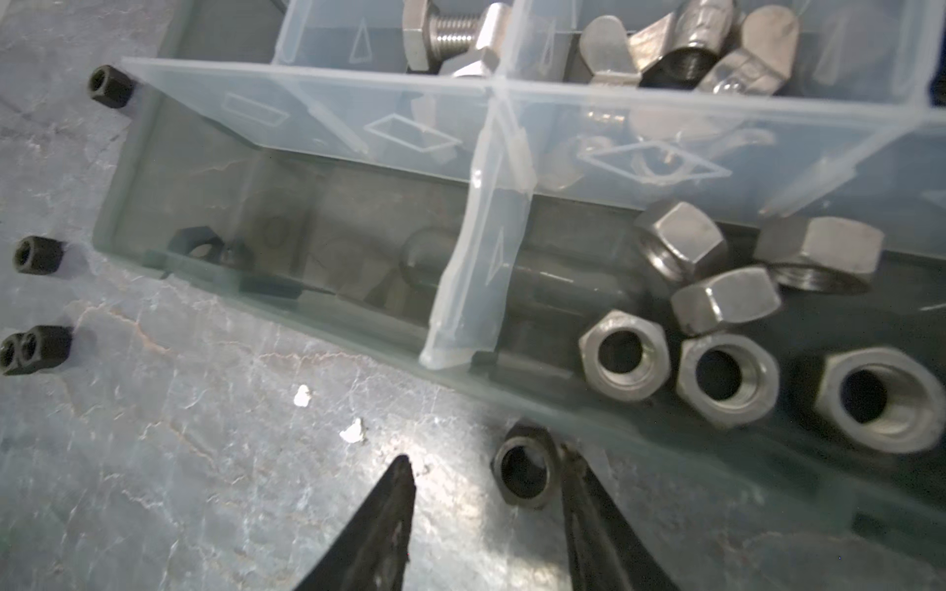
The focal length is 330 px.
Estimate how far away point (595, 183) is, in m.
0.11
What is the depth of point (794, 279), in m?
0.09
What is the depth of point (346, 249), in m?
0.15
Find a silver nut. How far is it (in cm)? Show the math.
Pixel: (628, 386)
Edge pixels: (583, 365), (667, 346)
Apparent size = √((667 − 583)² + (365 − 346)²) = 86 px
Actual size ≈ 2.4 cm
Distance = focal length × actual size ÷ apparent size = 330 × 2.4 ÷ 86 = 9.2 cm
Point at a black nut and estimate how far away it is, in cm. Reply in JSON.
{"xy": [110, 82], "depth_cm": 21.3}
